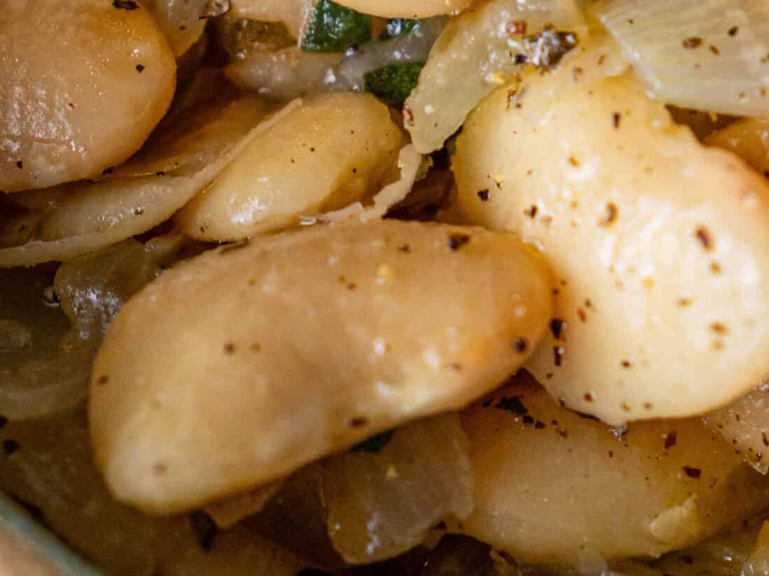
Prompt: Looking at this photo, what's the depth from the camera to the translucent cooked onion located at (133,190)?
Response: approx. 16.4 cm

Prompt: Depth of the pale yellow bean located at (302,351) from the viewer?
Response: approx. 14.6 cm

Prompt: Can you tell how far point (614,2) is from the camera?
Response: approx. 15.7 cm

